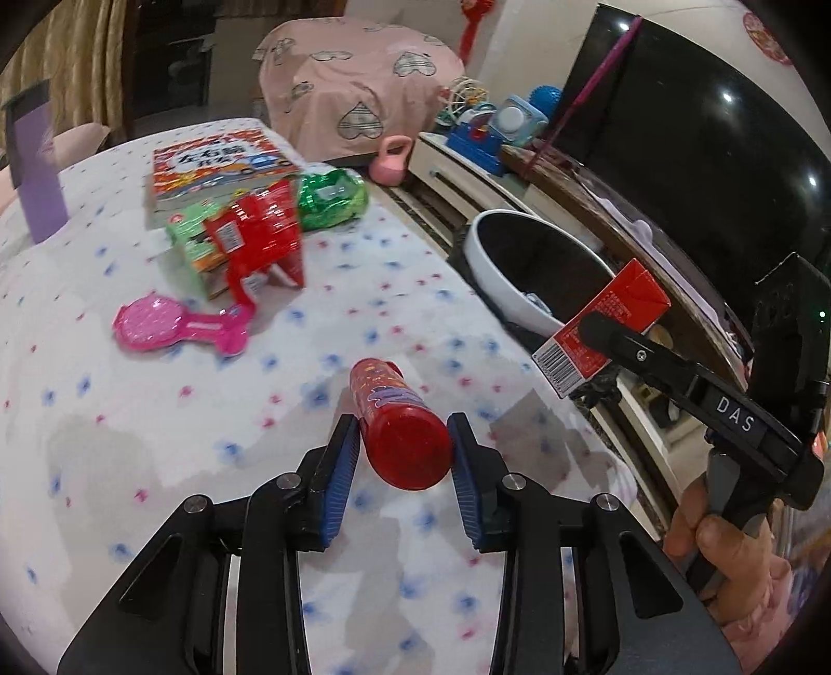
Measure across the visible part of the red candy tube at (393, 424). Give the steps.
Real size: about 2.4 cm
Endpoints: (362, 436), (431, 411)
Size in the image = sqrt((431 - 362)^2 + (436 - 411)^2) = 73 px
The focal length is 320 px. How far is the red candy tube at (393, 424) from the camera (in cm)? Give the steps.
Depth = focal length * real size / size in the image = 320 * 2.4 / 73 = 10.5 cm
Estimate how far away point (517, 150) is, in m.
0.927
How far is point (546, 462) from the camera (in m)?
0.186
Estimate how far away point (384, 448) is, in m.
0.100
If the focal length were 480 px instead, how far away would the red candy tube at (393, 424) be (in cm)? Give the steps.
Depth = focal length * real size / size in the image = 480 * 2.4 / 73 = 15.8 cm
